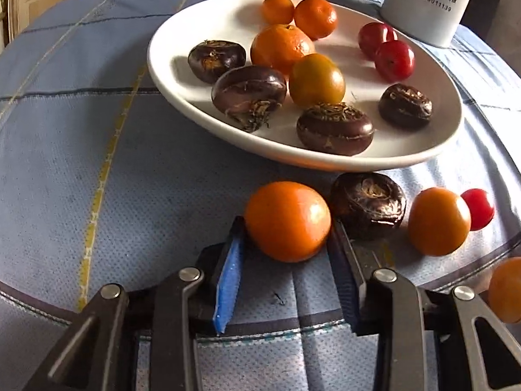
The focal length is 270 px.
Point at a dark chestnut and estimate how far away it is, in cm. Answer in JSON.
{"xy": [328, 127], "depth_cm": 13.3}
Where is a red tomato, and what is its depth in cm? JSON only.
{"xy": [480, 203], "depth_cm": 13.5}
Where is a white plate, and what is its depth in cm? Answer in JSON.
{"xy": [229, 17], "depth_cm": 24.3}
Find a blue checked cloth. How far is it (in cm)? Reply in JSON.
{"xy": [77, 182], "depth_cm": 12.4}
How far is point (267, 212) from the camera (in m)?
0.103
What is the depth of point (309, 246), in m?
0.102
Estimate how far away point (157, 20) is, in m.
0.266
